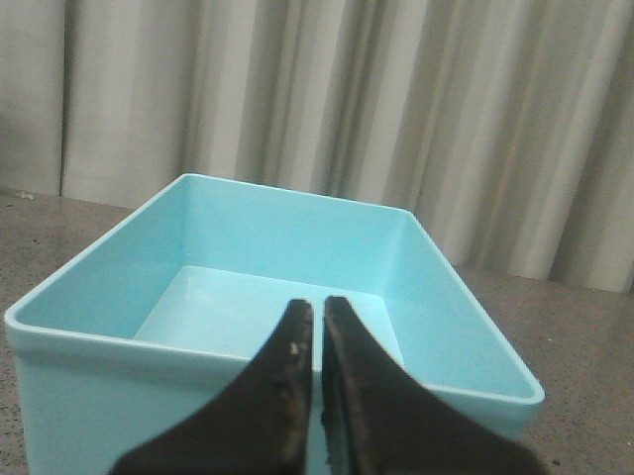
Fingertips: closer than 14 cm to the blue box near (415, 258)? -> no
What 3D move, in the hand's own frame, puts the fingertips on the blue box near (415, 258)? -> right by 9.2 cm, down by 11.6 cm, forward by 29.9 cm
